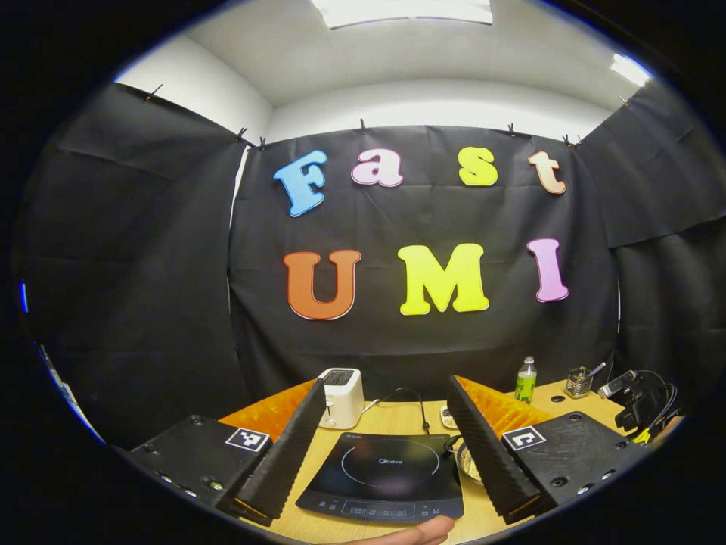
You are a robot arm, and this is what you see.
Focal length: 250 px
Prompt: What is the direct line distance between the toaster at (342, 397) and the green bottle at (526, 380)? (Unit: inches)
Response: Around 20.1 inches.

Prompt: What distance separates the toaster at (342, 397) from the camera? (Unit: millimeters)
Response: It's roughly 539 millimeters from the lens.

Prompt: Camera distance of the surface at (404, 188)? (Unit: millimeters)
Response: About 934 millimeters.

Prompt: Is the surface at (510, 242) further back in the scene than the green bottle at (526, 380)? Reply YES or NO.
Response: YES

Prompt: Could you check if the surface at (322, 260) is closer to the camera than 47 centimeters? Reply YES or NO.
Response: NO

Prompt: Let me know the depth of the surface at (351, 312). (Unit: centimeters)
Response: I'd say 89.0 centimeters.

